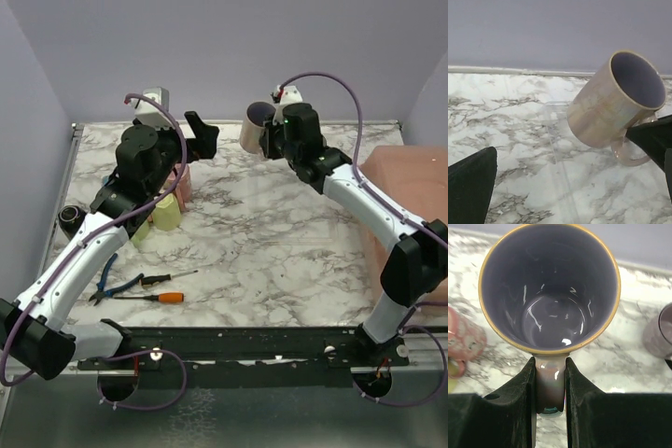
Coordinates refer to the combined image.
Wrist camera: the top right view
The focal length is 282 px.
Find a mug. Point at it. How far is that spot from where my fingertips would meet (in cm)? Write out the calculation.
Where the fingertips would meet: at (580, 154), depth: about 14.9 cm
Mug: at (601, 108), depth: about 33.4 cm
Ahead = object depth - fingertip depth = 33.4 - 14.9 = 18.5 cm
Right of the fingertips: about 1.6 cm
Down from the fingertips: about -3.1 cm
Straight-line distance = sqrt(ahead^2 + right^2 + down^2) = sqrt(18.5^2 + 1.6^2 + (-3.1)^2) = 18.8 cm
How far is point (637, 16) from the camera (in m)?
0.647
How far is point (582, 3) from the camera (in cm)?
56.9
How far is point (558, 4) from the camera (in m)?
0.552
